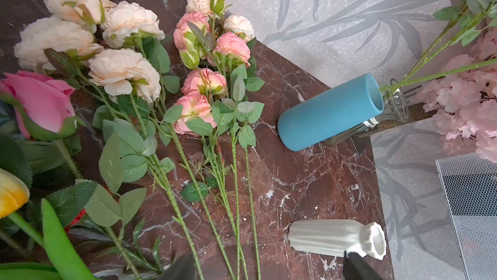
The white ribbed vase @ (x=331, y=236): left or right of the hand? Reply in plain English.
To bring the tool in line with the white ribbed vase @ (x=331, y=236), nudge it right.
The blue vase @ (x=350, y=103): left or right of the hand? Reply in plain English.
To bring the tool in line with the blue vase @ (x=350, y=103), nudge it right.
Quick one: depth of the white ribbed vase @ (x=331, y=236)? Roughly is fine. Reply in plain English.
The white ribbed vase @ (x=331, y=236) has a depth from the camera of 344 millimetres.
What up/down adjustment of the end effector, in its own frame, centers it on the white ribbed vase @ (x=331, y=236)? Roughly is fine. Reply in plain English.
The up/down move of the end effector in its own frame that lines it up with the white ribbed vase @ (x=331, y=236) is 191 millimetres down.
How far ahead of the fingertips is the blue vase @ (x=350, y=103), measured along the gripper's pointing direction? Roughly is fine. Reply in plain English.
In the pointing direction, the distance still to close between the jaws and the blue vase @ (x=350, y=103) is 283 millimetres.
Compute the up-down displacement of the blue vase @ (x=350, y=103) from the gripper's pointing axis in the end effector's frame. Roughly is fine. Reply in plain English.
The TCP, moving up or down in the tool frame to center on the blue vase @ (x=350, y=103), needs to go 5 millimetres up.
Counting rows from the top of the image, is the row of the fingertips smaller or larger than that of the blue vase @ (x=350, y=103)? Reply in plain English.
The row number is larger for the fingertips.
